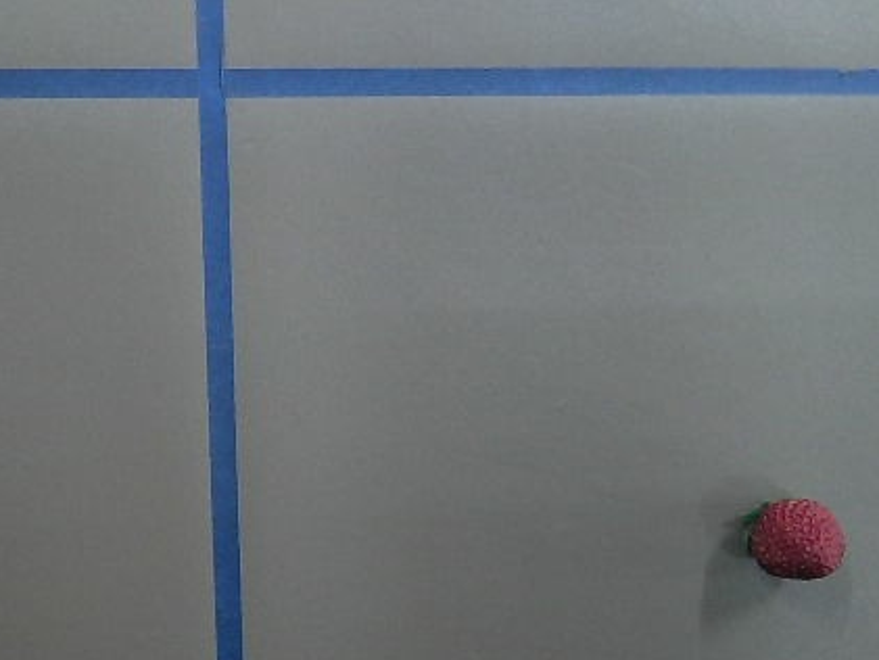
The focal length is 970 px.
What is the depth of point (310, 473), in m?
0.357
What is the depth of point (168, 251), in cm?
34.6
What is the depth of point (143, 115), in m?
0.341
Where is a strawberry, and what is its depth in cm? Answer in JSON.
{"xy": [794, 535], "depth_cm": 34.6}
